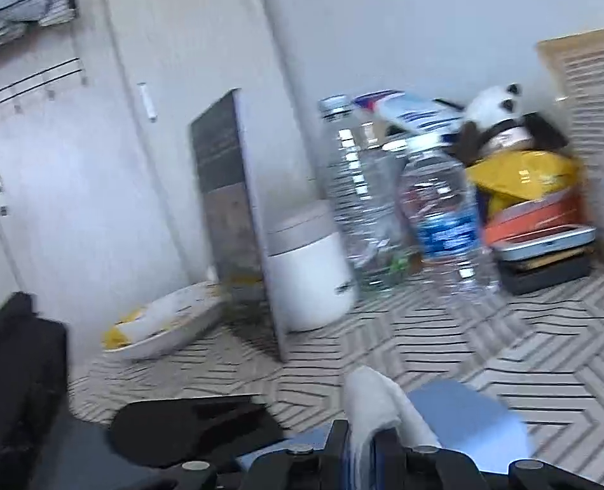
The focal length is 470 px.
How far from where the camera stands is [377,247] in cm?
49.6

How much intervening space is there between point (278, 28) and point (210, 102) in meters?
0.25

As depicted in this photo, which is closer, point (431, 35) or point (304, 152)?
point (431, 35)

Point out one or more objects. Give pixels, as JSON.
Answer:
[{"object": "white wipe", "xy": [374, 392]}]

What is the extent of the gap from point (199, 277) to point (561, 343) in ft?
2.90

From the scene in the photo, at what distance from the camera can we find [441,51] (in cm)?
66.8

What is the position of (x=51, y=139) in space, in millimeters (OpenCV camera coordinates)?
(-551, -250, 925)

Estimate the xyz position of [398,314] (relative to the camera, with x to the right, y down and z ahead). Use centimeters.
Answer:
(9.2, 6.5, 44.1)

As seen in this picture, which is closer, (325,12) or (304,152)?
(325,12)

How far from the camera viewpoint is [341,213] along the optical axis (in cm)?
49.1

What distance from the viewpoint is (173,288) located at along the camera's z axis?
1.05 metres

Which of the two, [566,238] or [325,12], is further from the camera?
[325,12]

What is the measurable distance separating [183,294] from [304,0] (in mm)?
677

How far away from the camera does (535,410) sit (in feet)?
0.80

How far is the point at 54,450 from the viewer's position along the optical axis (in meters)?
0.16

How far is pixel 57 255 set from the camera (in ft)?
3.11

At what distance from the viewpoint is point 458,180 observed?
38.9 cm

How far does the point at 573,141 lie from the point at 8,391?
1.543 feet
